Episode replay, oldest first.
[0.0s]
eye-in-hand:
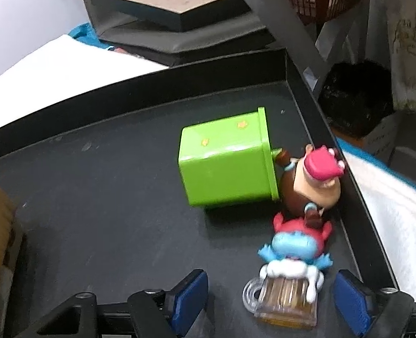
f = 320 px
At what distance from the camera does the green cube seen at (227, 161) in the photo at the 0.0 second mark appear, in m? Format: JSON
{"answer_m": 0.162}
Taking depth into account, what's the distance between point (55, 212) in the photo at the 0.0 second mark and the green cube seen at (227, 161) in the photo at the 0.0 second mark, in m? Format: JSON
{"answer_m": 0.153}
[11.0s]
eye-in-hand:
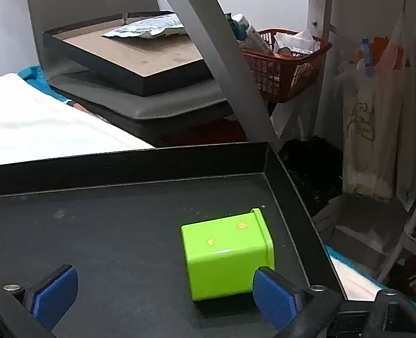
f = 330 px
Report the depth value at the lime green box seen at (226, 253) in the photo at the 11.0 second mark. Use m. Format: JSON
{"answer_m": 0.181}
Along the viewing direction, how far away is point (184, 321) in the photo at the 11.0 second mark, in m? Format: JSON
{"answer_m": 0.193}
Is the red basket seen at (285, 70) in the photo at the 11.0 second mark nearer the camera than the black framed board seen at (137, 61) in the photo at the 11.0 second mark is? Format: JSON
{"answer": true}
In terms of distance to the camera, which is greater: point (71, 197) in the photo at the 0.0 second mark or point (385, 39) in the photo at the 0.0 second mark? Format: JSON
{"answer": "point (385, 39) in the photo at the 0.0 second mark"}
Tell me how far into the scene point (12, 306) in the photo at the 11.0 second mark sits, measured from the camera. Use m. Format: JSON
{"answer_m": 0.070}
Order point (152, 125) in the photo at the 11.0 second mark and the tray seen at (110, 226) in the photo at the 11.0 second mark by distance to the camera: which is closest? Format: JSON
{"answer": "tray seen at (110, 226) in the photo at the 11.0 second mark"}
